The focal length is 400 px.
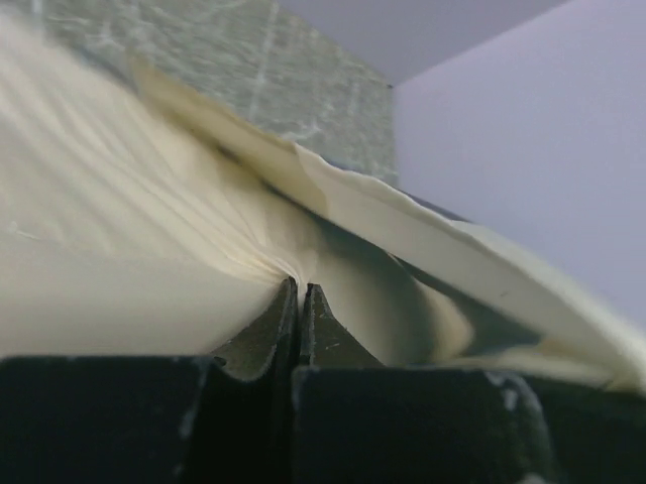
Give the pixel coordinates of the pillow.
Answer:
(121, 232)

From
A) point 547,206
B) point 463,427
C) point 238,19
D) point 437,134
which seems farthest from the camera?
point 437,134

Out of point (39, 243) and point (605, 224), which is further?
point (605, 224)

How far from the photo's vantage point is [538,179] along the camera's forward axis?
679 mm

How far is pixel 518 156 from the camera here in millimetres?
704

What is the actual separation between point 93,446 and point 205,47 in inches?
22.46

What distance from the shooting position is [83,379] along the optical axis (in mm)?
33

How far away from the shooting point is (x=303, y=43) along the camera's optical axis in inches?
26.28

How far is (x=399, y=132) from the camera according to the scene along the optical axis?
878mm

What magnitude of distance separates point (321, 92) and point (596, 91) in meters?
0.45

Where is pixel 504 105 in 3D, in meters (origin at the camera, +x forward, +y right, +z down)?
(0.727, 0.339, -0.259)

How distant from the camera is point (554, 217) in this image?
658mm

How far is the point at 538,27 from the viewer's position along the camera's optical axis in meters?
0.70

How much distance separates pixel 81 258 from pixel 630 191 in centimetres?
71.6

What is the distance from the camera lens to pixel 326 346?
87mm

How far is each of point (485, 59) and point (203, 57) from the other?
54.6 cm

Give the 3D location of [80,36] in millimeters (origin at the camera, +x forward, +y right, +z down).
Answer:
(396, -245, -211)

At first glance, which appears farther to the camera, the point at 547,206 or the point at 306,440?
the point at 547,206
